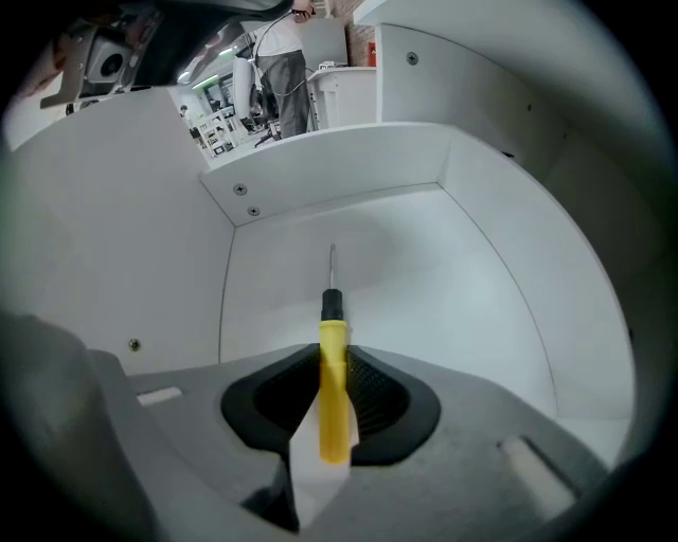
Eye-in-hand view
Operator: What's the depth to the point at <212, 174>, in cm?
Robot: 12.4 cm
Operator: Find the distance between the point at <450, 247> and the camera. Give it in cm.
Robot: 14.1 cm
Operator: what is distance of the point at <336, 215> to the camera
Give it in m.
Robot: 0.176 m
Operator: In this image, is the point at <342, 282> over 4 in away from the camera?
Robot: Yes
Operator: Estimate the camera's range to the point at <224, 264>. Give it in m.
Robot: 0.154 m
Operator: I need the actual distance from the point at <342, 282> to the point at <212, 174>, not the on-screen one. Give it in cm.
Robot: 16.9 cm
